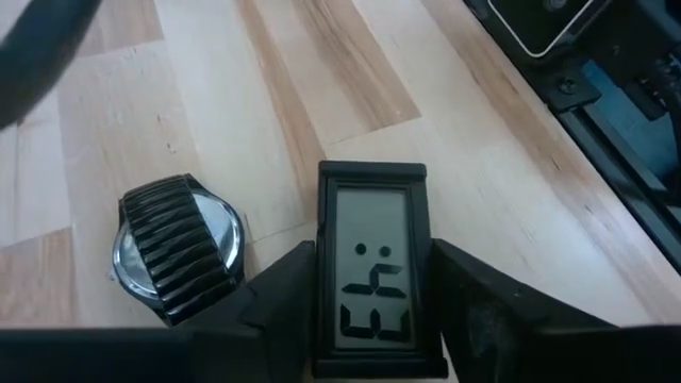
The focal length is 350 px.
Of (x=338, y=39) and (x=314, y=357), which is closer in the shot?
(x=314, y=357)

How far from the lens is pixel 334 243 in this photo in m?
0.098

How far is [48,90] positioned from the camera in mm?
115

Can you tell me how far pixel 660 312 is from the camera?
10.2cm

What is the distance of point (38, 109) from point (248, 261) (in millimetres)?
87

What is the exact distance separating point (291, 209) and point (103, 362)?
0.237ft

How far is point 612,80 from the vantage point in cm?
13.4

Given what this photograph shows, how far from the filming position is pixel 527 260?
10.5 cm

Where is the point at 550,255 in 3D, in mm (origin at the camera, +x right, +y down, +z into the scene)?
(65, 19, 106)

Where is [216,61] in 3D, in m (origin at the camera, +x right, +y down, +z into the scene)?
(-0.046, -0.048, 0.124)

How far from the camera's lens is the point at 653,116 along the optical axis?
0.410ft

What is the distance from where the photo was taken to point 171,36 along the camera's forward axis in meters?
0.127

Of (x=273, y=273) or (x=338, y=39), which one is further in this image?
(x=338, y=39)

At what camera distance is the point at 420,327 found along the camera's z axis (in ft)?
0.296

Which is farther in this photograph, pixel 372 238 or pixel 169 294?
pixel 372 238

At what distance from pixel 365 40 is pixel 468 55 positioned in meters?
0.041

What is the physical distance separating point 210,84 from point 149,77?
0.070 feet

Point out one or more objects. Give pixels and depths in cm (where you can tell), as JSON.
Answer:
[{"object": "black watch", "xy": [175, 247]}, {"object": "small digital clock", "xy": [374, 261], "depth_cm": 9.6}]
